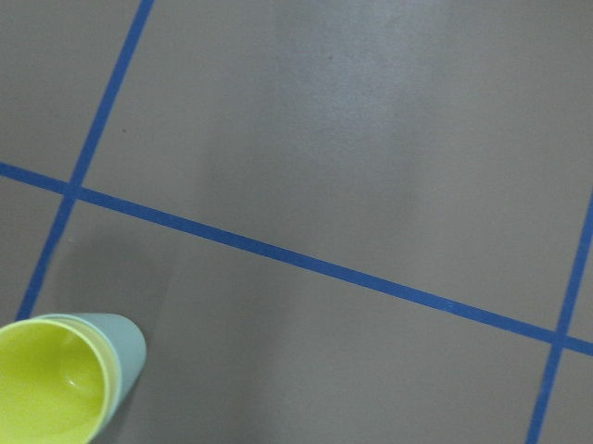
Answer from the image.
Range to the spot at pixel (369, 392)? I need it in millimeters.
340 mm
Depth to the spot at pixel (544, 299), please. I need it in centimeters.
35.5 cm
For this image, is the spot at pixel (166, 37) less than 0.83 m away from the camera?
yes
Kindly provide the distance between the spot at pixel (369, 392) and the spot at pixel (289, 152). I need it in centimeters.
20.3 cm
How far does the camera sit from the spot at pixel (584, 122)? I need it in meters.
0.366 m
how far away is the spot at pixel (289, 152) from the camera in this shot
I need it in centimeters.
34.7 cm
